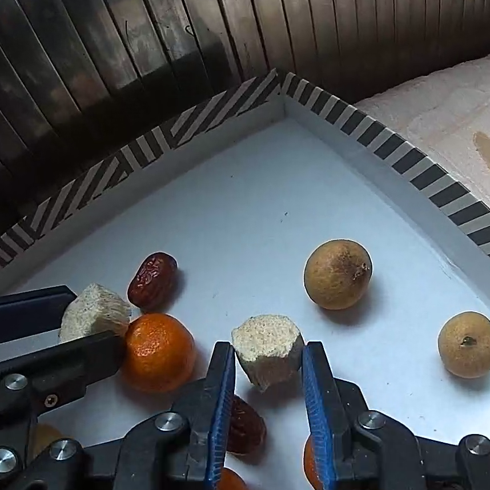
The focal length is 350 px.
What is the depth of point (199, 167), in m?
0.207
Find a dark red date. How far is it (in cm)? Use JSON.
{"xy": [152, 283], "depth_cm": 15.4}
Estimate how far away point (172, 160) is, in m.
0.199
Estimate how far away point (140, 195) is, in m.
0.203
